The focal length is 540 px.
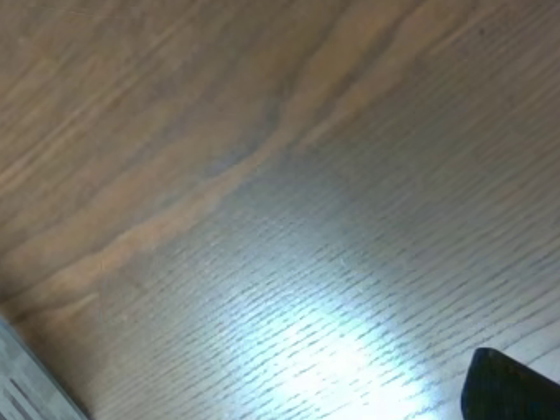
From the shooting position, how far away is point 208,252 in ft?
0.950

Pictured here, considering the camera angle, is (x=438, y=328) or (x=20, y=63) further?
(x=438, y=328)

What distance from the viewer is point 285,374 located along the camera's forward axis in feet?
1.011

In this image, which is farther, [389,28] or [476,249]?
[476,249]

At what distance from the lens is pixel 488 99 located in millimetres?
268

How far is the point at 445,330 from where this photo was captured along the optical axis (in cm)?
29.9

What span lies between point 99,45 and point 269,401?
218mm

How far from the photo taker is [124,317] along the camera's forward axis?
11.83 inches

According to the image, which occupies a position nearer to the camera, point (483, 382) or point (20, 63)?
point (483, 382)

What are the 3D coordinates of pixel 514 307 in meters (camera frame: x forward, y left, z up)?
(0.295, -0.118, -0.050)

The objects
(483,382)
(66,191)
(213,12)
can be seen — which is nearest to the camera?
(483,382)

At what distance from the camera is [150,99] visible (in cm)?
26.8

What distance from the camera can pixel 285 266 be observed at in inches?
11.45

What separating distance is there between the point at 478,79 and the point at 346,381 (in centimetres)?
17.2

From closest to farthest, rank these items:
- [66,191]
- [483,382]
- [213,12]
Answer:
[483,382]
[213,12]
[66,191]

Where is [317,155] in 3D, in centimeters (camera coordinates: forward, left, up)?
(27.5, -1.8, 2.8)

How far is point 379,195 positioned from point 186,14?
5.20 inches

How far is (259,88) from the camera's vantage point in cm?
26.6

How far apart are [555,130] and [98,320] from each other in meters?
0.257

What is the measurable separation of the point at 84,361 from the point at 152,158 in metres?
0.132

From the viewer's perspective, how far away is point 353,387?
31.0cm

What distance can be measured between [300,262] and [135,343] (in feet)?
0.353

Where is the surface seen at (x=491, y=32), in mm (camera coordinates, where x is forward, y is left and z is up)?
(260, -96, 82)
